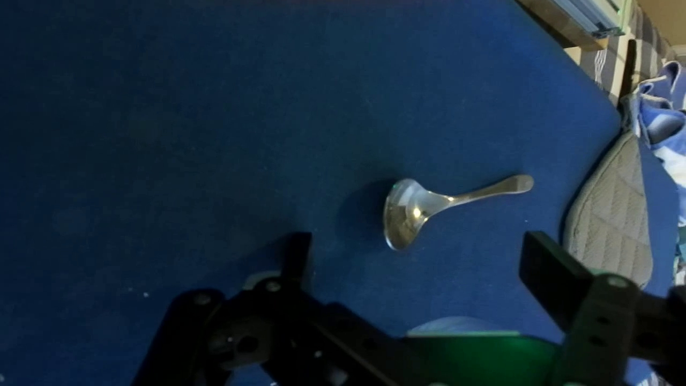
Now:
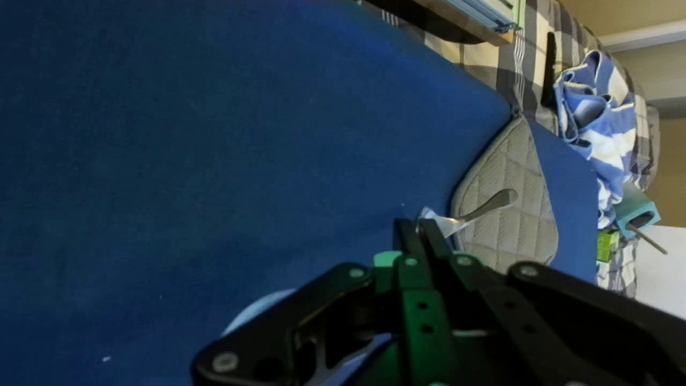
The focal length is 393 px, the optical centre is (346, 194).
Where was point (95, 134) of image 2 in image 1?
[283, 130]
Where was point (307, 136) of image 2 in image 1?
[457, 142]
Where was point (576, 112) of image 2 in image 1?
[651, 127]
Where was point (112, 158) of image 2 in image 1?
[296, 158]
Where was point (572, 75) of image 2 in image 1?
[650, 87]
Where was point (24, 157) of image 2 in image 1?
[221, 153]
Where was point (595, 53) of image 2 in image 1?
[673, 65]
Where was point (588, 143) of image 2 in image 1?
[661, 161]
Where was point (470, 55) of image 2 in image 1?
hidden
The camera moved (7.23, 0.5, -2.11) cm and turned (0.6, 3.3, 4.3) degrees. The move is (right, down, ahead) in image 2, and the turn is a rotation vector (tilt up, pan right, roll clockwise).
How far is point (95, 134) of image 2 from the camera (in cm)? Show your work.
Same point in image 1: (283, 130)
Lens distortion: small
Corrected for the turn = (283, 130) rotated by (-0.6, -3.3, -4.3) degrees = (255, 139)
Disparity in x = 255 - 95 = 160 px
Pixels from centre = 255 - 346 = -91 px
Depth = (focal length * move right - pixels from centre * move ahead) / disparity = (393 * 7.23 - (-91) * (-2.11)) / 160 = (2841.39 - 192.01) / 160 = 2649.38 / 160 = 16.6 cm
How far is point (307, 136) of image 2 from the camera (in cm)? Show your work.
Same point in image 1: (457, 142)
Lens distortion: small
Corrected for the turn = (457, 142) rotated by (-0.6, -3.3, -4.3) degrees = (429, 140)
Disparity in x = 429 - 307 = 122 px
Pixels from centre = 429 - 346 = 83 px
Depth = (focal length * move right - pixels from centre * move ahead) / disparity = (393 * 7.23 - 83 * (-2.11)) / 122 = (2841.39 - (-175.13)) / 122 = 3016.52 / 122 = 24.7 cm
